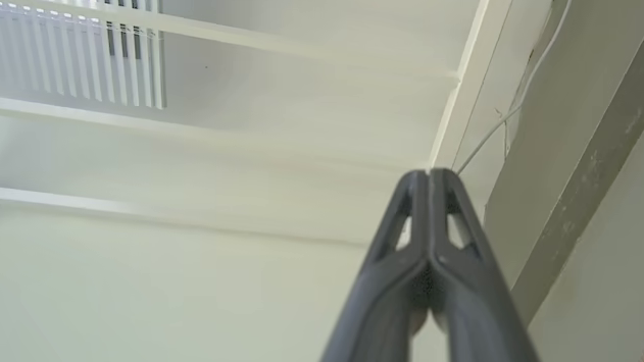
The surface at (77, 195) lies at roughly 1036 mm from the camera.
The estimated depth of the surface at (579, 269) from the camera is 799 mm.
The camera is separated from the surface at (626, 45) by 625 mm.
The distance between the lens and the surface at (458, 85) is 799 mm.
